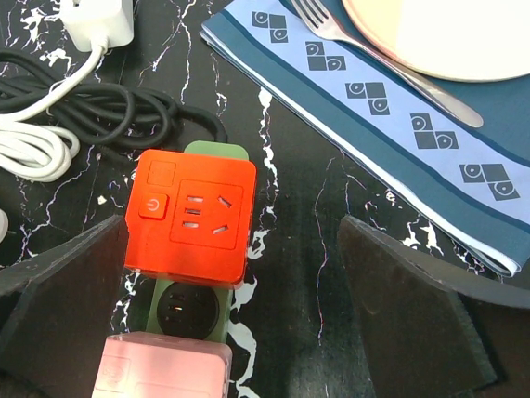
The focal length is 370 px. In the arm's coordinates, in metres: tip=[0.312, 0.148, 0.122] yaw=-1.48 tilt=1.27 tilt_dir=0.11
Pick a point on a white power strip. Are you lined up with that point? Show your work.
White power strip: at (96, 2)
Where the gripper would land, going straight down: (235, 237)
Gap right in the picture ≈ -0.110 m
Gap up in the picture ≈ 0.199 m
Picture right, in the arm's axes = (cos(yaw), sin(yaw)) = (cos(-1.48), sin(-1.48)) = (0.091, -0.996)
Picture up, in the arm's axes = (-sin(yaw), cos(yaw)) = (0.996, 0.091)
Move = gap right · picture right + gap up · picture up = -0.110 · (0.091, -0.996) + 0.199 · (0.996, 0.091) = (0.188, 0.128) m
Target = tip + move = (0.312, 0.148) + (0.188, 0.128) = (0.500, 0.276) m
Distance to move = √(0.188² + 0.128²) = 0.227 m
Lined up (within 0.02 m)? 0.227 ≥ 0.02, so no
